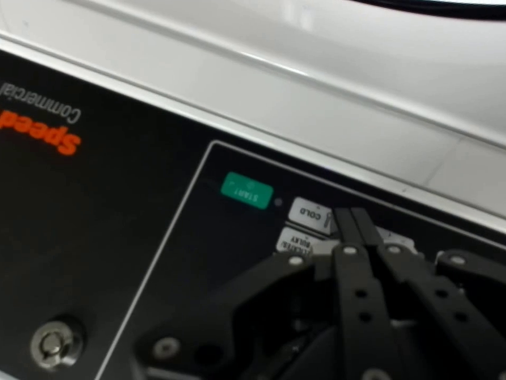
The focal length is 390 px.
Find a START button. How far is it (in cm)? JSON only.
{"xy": [247, 191], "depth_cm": 18.6}
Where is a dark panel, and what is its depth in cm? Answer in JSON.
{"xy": [216, 227], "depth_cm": 17.9}
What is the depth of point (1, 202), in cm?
18.2
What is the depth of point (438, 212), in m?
0.18
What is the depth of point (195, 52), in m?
0.22
